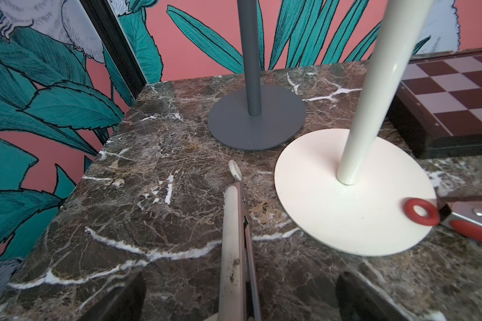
Query: From the camera's own point of view, is the checkered board seen at (x=459, y=92) toward its right or left?
Result: Right
Query: Suppose a fan blew on the checkered board seen at (x=459, y=92) from the side that faces the centre of the picture. Which way would it get pushed, left or right?
Result: Right
